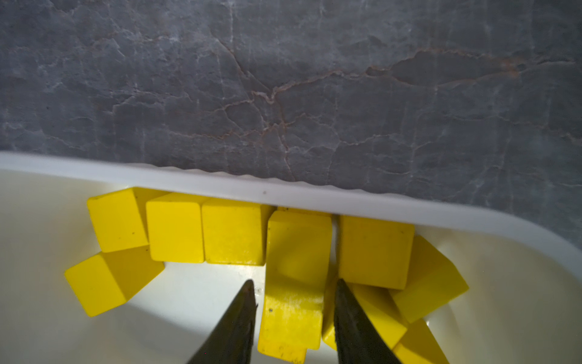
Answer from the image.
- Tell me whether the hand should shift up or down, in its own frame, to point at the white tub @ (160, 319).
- Down.
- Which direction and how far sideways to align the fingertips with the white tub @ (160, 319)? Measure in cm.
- 9.6 centimeters left.
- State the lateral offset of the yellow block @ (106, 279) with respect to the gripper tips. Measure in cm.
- 10.2 centimeters left.
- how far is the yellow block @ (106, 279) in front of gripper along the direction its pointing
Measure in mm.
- Roughly 13 millimeters.
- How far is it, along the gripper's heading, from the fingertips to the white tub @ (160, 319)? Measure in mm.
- Roughly 26 millimeters.
